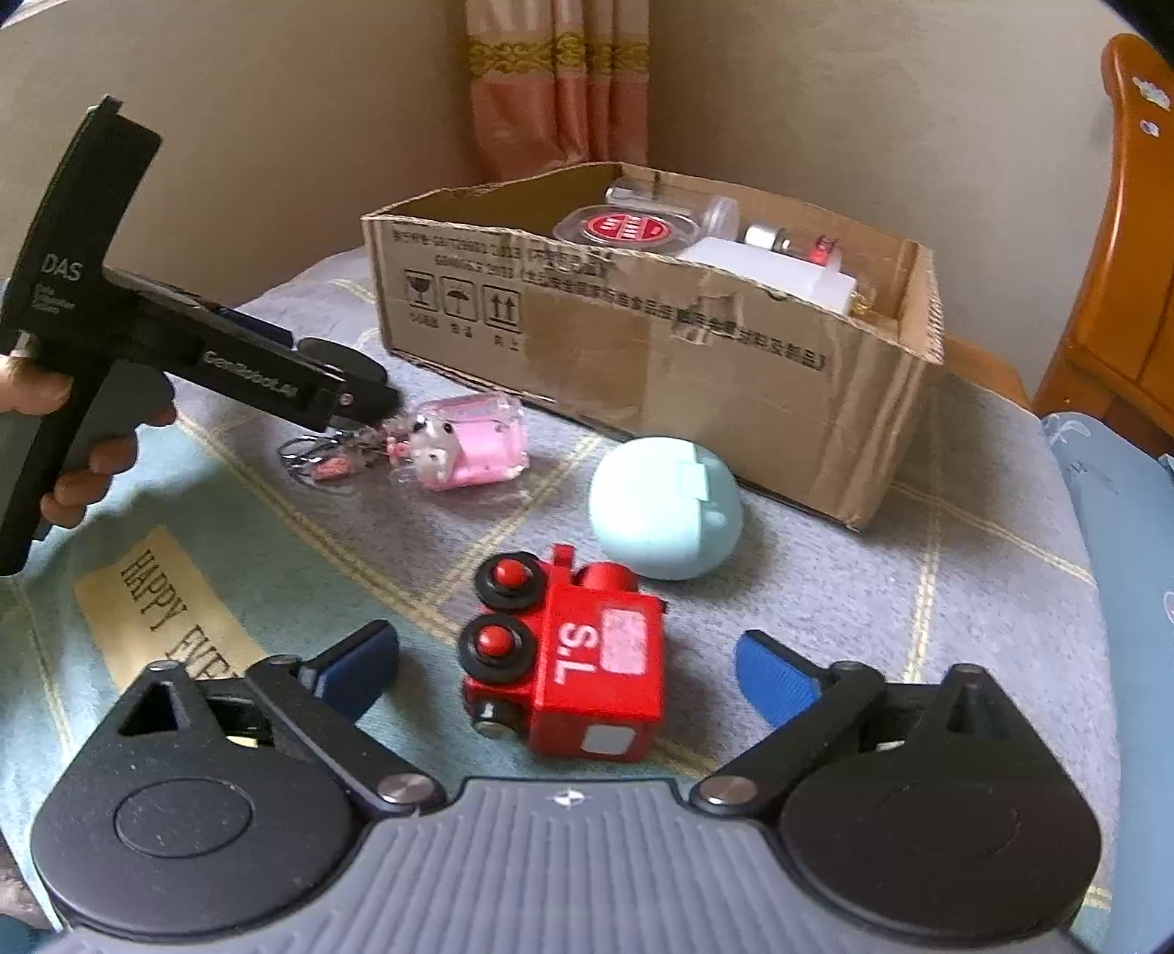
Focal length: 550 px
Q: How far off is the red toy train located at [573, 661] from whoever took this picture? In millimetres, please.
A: 113 mm
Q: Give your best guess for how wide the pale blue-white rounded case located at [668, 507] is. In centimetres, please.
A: 5.1 cm
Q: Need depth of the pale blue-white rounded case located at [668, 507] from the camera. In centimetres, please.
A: 16.8 cm
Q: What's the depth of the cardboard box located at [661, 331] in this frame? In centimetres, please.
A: 18.3 cm
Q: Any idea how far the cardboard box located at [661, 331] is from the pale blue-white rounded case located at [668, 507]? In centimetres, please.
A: 6.3 cm
